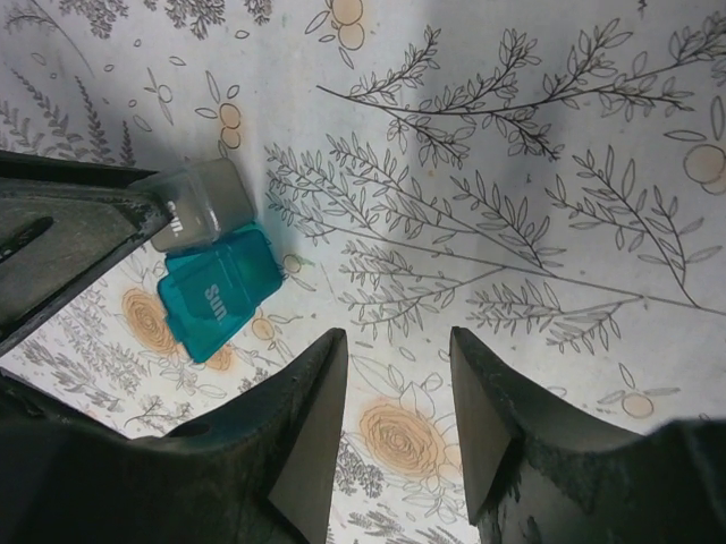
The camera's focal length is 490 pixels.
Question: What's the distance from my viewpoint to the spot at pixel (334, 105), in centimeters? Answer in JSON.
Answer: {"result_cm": 15.8}

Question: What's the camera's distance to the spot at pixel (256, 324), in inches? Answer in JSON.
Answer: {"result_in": 8.8}

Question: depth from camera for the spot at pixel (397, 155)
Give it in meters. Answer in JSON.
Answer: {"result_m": 0.154}

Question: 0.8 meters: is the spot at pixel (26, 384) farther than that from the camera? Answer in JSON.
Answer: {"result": false}

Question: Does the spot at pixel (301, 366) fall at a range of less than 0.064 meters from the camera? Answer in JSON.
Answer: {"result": false}

